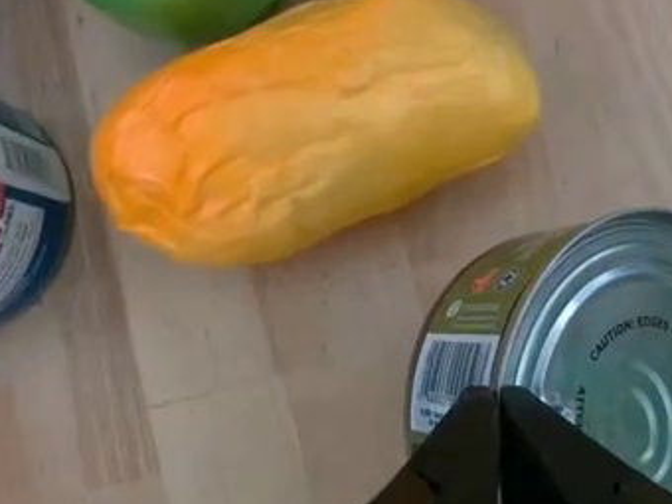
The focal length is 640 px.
camera range to the yellow mango at (301, 125): 0.146 m.
camera range to the silver-topped salmon can at (609, 313): 0.122 m.
est. length of the yellow mango at (301, 125): 0.109 m.
